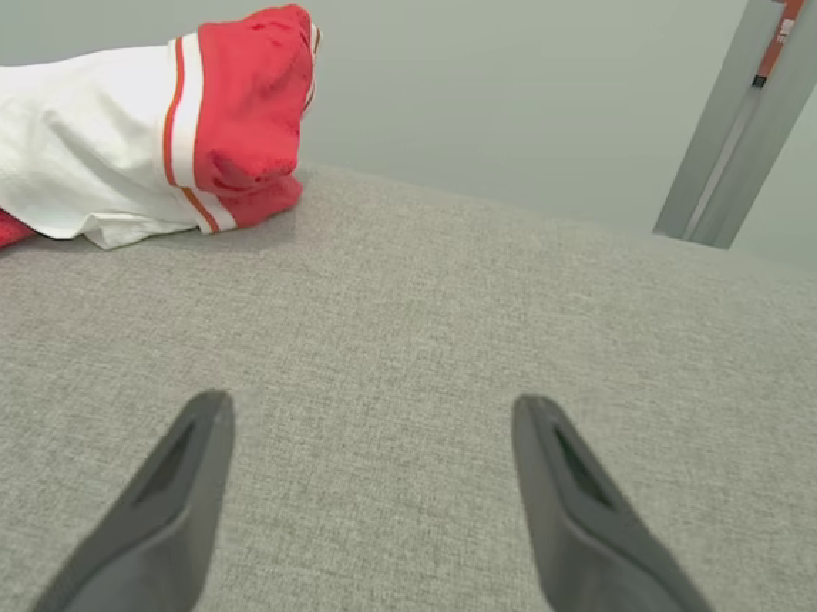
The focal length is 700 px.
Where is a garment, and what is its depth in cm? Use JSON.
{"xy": [120, 147], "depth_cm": 28.9}
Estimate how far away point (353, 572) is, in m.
0.193
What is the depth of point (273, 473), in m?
0.216
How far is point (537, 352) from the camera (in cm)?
27.9
